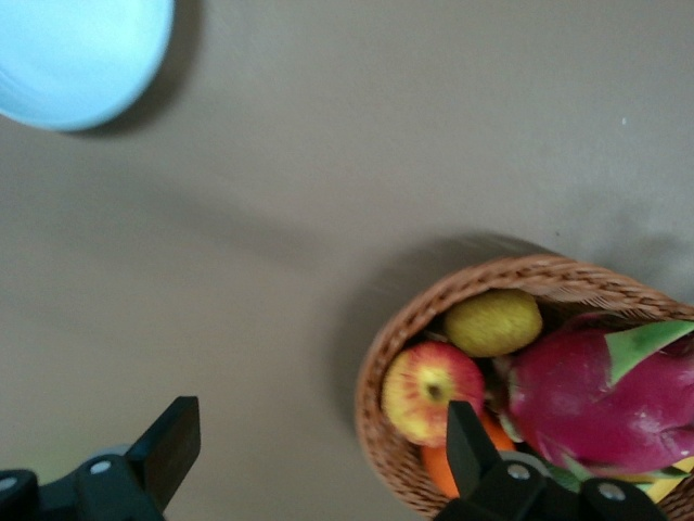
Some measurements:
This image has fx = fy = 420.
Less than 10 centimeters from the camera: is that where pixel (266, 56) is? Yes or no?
no
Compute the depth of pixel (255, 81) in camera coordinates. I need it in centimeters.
roughly 32.2 centimeters
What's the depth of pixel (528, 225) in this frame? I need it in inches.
roughly 13.3 inches
